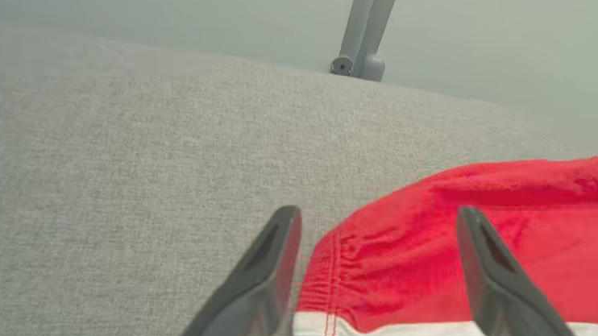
(1) If I'm looking through this camera, how far away is point (480,81)?
a: 1068 millimetres
b: 501 millimetres
c: 731 millimetres
d: 343 millimetres
Solution: c
(2) If I'm looking through this camera, how far away is point (56,267)?
a: 187 millimetres
b: 378 millimetres
Solution: a
(3) If I'm looking through this camera, how far away is point (429,108)?
a: 370 millimetres
b: 635 millimetres
c: 1091 millimetres
d: 1875 millimetres
Solution: a
(4) If I'm looking through this camera, how far away is point (355,95)?
a: 54 millimetres
b: 356 millimetres
c: 190 millimetres
d: 101 millimetres
Solution: b
(5) If I'm looking through this camera, how far away is point (421,302)?
a: 169 millimetres
b: 310 millimetres
c: 92 millimetres
d: 50 millimetres
Solution: a
(6) If I'm looking through this camera, how far away is point (126,155)?
a: 65 millimetres
b: 34 millimetres
c: 126 millimetres
d: 242 millimetres
Solution: d
